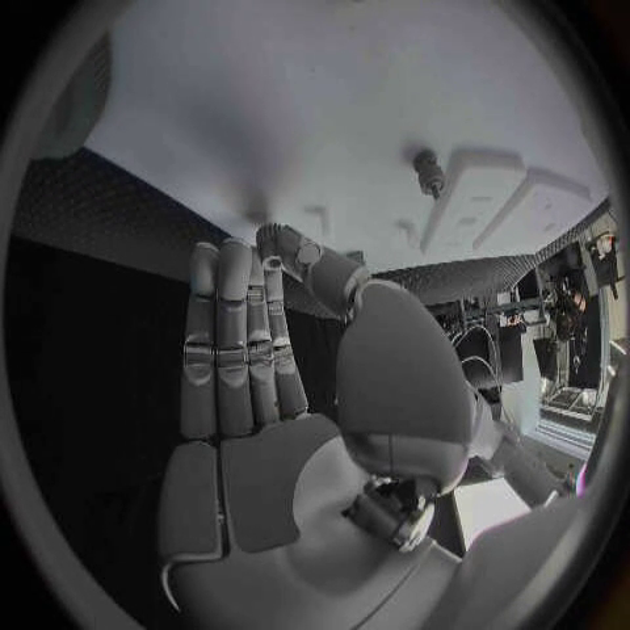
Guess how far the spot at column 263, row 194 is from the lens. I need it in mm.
~97 mm
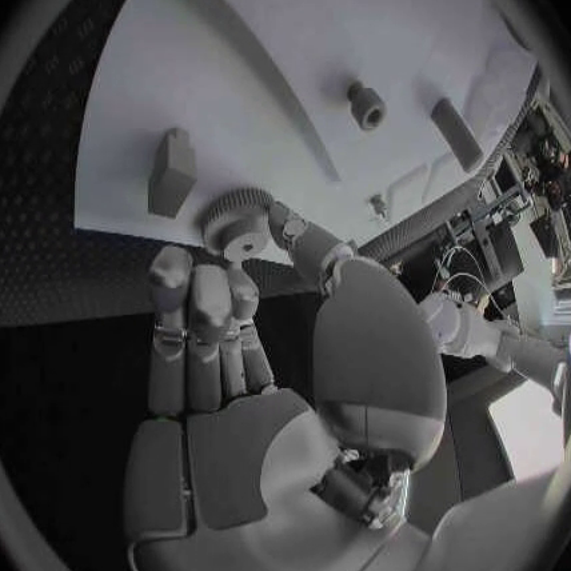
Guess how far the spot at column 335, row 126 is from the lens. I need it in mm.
~74 mm
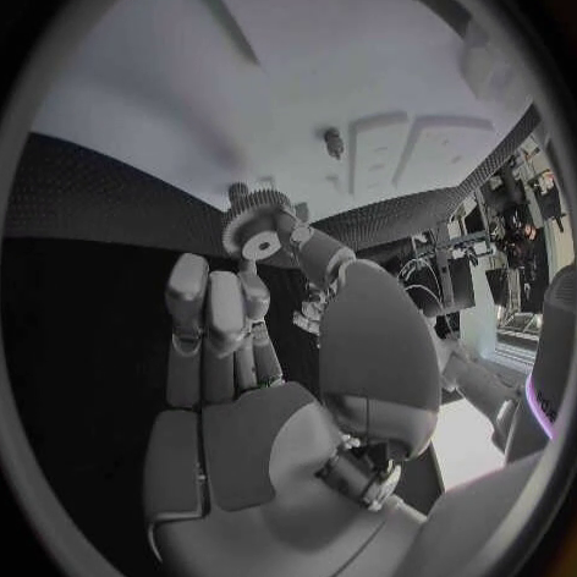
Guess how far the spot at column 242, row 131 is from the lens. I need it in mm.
~97 mm
